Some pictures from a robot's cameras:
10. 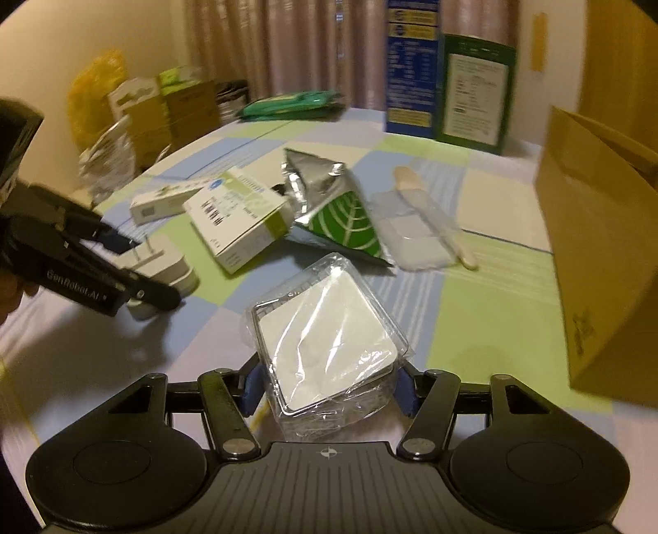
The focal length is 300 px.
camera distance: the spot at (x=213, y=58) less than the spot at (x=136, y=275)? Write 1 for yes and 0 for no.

0

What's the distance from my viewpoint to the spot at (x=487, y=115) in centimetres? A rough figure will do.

40

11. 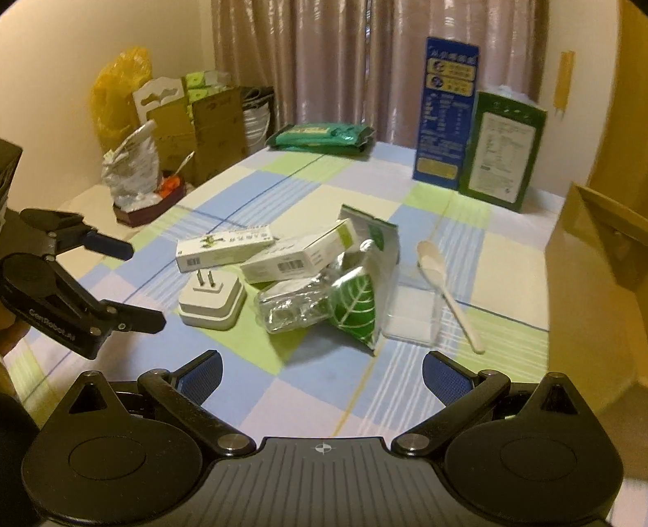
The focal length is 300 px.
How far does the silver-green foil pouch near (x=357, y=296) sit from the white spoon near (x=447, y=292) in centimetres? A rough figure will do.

12

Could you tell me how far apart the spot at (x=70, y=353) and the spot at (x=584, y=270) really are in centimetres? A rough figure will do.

56

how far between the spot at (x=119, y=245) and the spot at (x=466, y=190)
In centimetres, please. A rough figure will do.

54

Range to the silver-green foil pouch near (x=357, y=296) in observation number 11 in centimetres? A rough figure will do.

29

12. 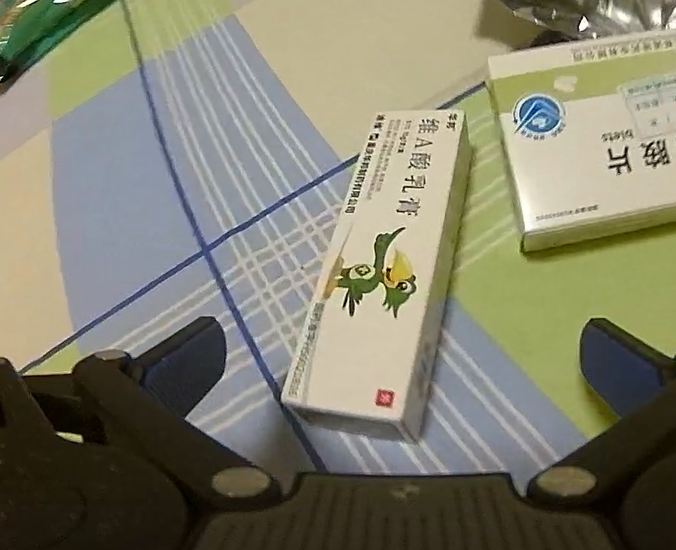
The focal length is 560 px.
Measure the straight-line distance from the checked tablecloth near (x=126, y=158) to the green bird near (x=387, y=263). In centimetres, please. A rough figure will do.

18

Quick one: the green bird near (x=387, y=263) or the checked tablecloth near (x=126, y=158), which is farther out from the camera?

checked tablecloth

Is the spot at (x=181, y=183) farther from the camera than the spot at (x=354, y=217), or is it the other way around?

spot at (x=181, y=183)

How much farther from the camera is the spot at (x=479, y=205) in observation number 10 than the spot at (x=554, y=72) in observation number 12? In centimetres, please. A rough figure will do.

13

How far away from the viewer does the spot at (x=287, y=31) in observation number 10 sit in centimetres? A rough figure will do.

116

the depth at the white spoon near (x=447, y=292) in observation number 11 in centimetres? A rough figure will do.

33

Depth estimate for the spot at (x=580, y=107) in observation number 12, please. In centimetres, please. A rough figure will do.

18

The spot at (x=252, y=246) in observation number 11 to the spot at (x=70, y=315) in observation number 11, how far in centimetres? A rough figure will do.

25

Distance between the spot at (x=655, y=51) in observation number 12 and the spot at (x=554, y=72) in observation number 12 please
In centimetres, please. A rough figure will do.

4

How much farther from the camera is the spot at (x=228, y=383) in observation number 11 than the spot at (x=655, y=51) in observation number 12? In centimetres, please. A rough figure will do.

8

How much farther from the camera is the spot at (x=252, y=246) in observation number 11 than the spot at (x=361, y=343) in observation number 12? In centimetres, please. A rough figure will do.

21

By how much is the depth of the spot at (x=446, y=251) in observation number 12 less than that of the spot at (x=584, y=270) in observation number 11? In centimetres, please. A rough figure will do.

4

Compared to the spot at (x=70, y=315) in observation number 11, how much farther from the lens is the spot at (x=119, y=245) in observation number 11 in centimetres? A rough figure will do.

11

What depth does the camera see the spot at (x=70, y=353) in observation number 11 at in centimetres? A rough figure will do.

25

